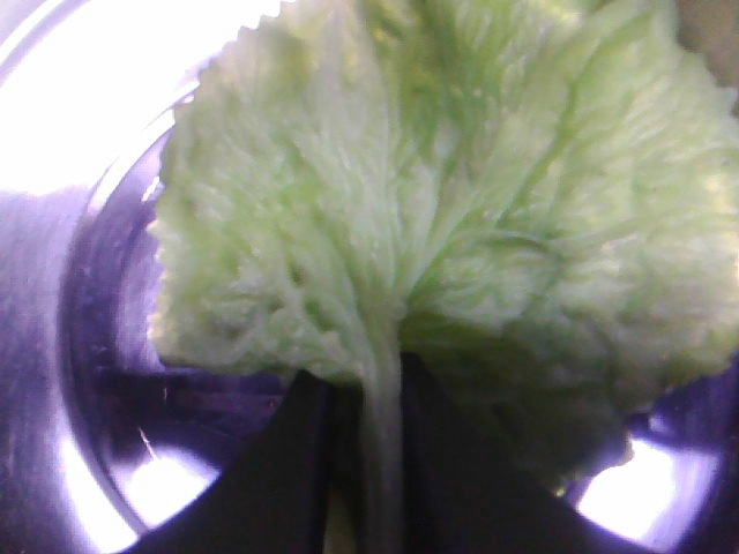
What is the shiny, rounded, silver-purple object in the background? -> It appears to be a round metal container, such as a bowl or basin.
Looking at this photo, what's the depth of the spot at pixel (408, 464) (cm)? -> 8.9 cm.
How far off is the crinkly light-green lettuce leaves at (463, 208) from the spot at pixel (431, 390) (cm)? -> 3.3 cm.
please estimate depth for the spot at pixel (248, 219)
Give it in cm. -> 10.5 cm.
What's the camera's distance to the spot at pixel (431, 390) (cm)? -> 9.9 cm.
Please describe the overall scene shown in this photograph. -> A pale green, crinkled leaf is held by its stem between two dark gripper fingers. Behind it is a shiny, round metallic surface with a purplish tint. Bright reflections of light appear on the metal, and the image is somewhat blurry.
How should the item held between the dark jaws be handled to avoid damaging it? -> Gently, with a light grip.
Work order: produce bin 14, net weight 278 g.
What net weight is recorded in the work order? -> The recorded net weight is 278 g.
